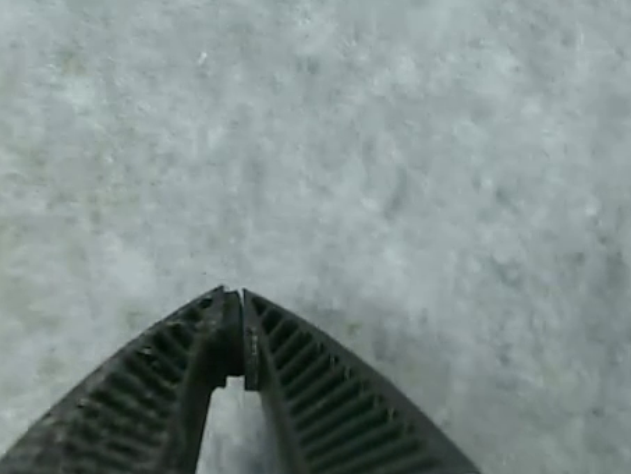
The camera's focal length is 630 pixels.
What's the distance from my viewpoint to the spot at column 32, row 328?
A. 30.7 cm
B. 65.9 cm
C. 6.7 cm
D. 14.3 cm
D

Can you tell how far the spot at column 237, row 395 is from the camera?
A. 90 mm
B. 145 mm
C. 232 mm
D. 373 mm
B

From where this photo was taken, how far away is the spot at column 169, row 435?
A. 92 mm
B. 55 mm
A

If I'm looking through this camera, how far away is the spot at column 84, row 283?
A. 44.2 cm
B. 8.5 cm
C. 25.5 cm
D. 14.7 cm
D

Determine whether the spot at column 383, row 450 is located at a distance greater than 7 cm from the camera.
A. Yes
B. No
A

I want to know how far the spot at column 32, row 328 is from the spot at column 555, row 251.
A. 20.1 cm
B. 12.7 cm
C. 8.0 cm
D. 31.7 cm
B

